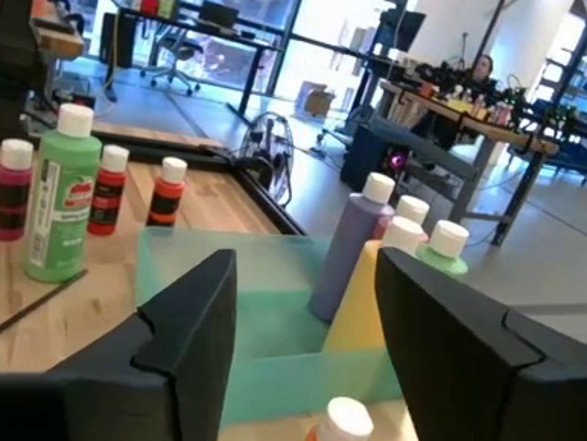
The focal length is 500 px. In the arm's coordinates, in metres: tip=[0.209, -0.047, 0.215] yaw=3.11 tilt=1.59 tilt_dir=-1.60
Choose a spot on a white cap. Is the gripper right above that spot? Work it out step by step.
White cap: at (342, 431)
Spot straight below the gripper: below the picture
Offset right in the picture ≈ 0.066 m
Offset up in the picture ≈ 0.104 m
Picture right, in the arm's axes = (cos(yaw), sin(yaw)) = (cos(3.11), sin(3.11)) = (-1.000, 0.032)
Picture up, in the arm's axes = (-sin(yaw), cos(yaw)) = (-0.032, -1.000)
Move = offset right × picture right + offset up × picture up = 0.066 × (-1.000, 0.032) + 0.104 × (-0.032, -1.000) = (-0.069, -0.102) m
Target = tip + move = (0.209, -0.047) + (-0.069, -0.102) = (0.140, -0.149) m
Distance to move = √((-0.069)² + (-0.102)²) = 0.123 m
Lined up (within 0.02 m)? 0.123 ≥ 0.02, so no
